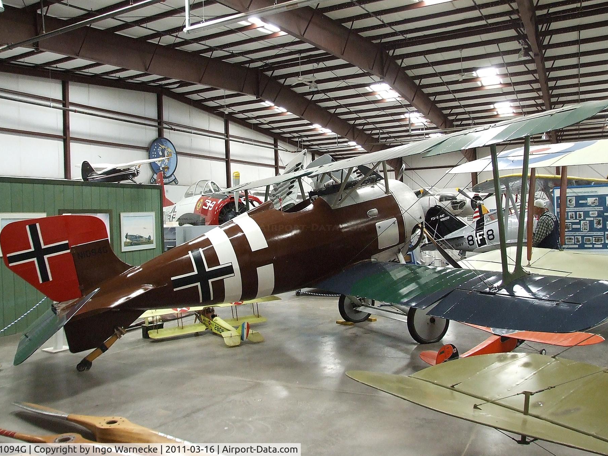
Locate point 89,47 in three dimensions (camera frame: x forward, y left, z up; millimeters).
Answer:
(11484, 5572, 4689)

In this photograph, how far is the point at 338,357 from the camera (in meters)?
5.18

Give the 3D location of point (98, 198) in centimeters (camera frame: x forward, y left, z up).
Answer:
(779, 362, 52)

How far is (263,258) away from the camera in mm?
5049

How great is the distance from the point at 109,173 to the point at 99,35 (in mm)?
3821

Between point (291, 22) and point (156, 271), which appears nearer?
point (156, 271)

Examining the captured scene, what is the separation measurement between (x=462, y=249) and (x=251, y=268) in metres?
6.71

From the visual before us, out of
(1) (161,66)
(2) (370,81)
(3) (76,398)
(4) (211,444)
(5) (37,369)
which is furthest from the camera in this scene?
(2) (370,81)

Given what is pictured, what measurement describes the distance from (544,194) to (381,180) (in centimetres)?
914

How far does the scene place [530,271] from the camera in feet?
18.1

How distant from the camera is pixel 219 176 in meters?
21.3

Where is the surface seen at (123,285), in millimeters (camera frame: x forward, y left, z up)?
(4457, 1815, -580)

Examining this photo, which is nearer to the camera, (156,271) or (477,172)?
(156,271)

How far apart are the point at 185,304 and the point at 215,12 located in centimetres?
897

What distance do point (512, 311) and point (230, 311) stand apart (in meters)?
5.70

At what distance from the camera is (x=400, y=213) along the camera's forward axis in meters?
6.15

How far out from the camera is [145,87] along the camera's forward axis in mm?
17625

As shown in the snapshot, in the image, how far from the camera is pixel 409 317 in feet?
17.9

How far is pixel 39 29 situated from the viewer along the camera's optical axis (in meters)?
10.3

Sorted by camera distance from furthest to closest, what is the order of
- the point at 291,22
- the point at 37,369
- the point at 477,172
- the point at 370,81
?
the point at 370,81
the point at 291,22
the point at 477,172
the point at 37,369

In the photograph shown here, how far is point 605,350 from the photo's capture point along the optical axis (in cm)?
515

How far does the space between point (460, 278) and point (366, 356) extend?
153 cm

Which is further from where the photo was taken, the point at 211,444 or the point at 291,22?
the point at 291,22
